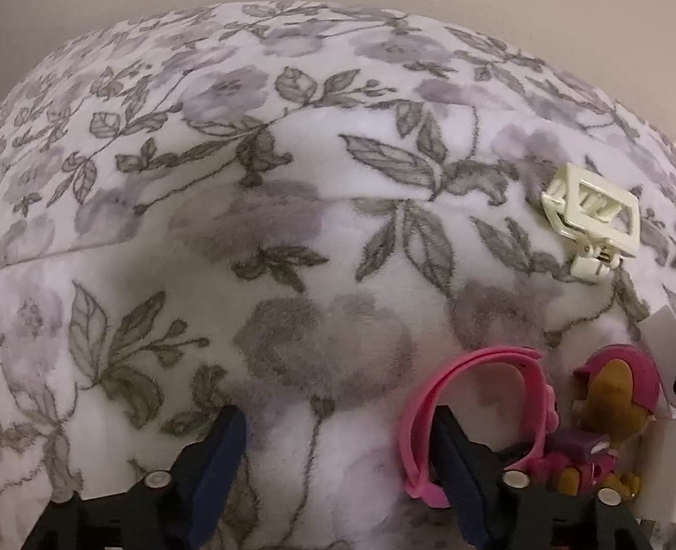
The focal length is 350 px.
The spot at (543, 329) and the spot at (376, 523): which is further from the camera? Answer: The spot at (543, 329).
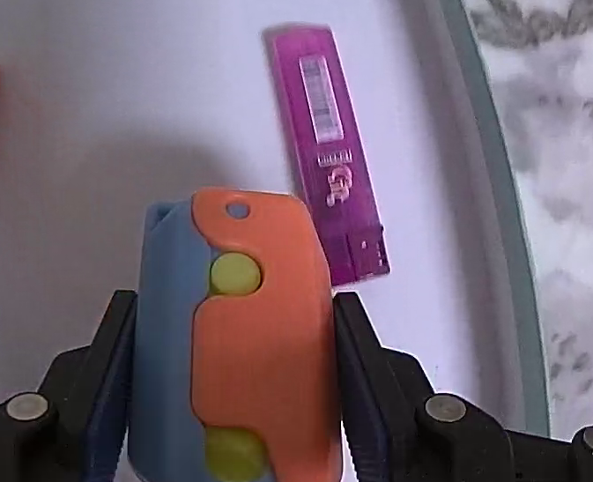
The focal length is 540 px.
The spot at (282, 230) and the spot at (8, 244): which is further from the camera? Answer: The spot at (8, 244).
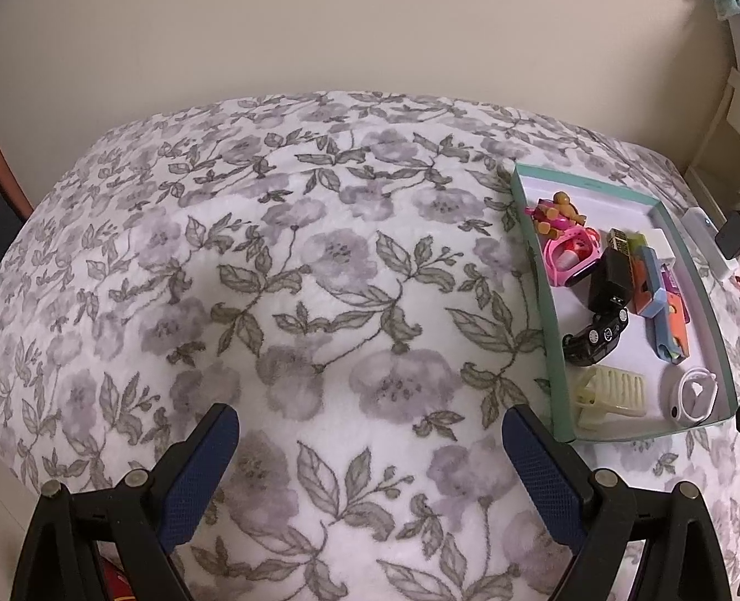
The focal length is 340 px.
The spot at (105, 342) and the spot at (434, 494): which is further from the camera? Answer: The spot at (105, 342).
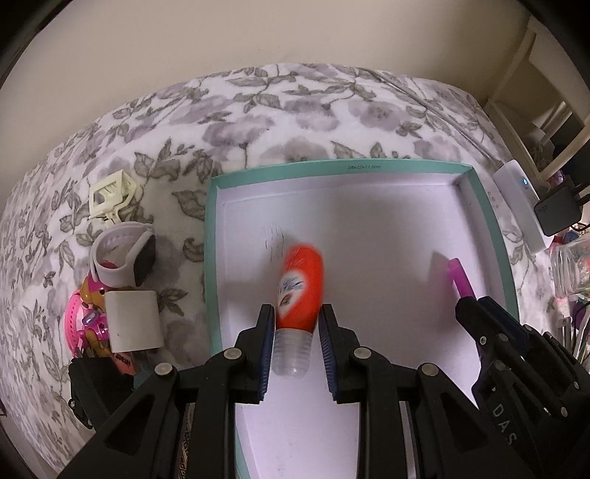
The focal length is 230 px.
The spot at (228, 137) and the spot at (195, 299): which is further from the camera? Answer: The spot at (228, 137).
